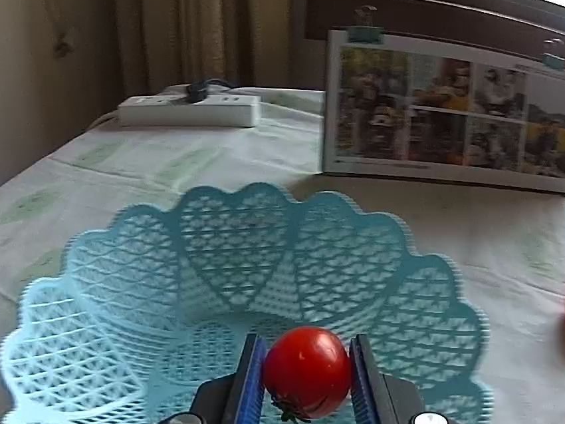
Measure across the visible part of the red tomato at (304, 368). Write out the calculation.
True span ≈ 2.7 cm
Endpoints: (293, 328), (319, 417)
Span in pixels = sqrt((319 - 293)^2 + (417 - 328)^2) = 93 px
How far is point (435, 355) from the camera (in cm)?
18.0
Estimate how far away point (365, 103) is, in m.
0.37
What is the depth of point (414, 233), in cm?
32.1
